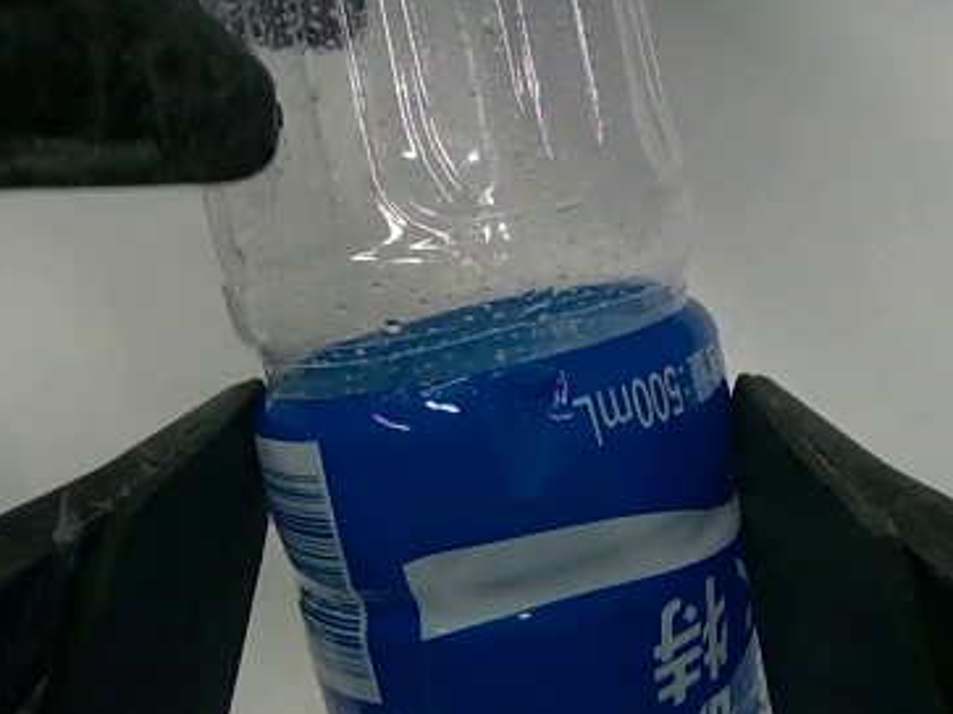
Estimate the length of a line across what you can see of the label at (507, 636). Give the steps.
True size ≈ 5.0 cm
Edge pixels: (322, 677), (743, 585)
Apparent size = √((743 - 322)² + (677 - 585)²) = 431 px
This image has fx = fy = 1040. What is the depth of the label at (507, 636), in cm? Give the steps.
Distance = focal length × true size / apparent size = 1040 × 5.0 / 431 = 12.1 cm
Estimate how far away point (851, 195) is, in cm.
37.4
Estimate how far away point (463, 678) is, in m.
0.11
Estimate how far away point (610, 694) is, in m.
0.11
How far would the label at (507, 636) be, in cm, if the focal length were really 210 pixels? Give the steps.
Distance = focal length × true size / apparent size = 210 × 5.0 / 431 = 2.4 cm
